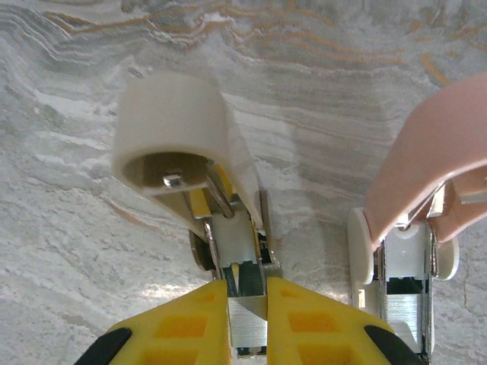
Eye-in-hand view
For the fingers to line up with the stapler at (426, 145), the hand should shift 3 centimeters to the right.
To point straight at the stapler at (426, 145), the robot's hand shifts in its camera picture up.
